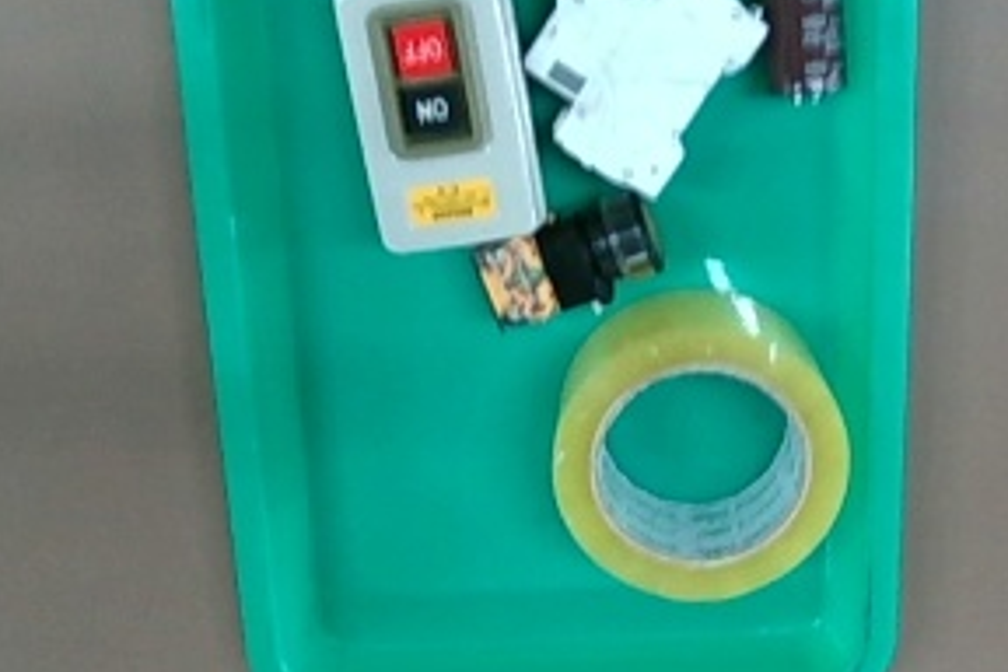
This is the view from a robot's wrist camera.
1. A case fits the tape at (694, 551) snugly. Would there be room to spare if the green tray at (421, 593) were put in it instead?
No.
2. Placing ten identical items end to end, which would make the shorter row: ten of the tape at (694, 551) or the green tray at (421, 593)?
The tape.
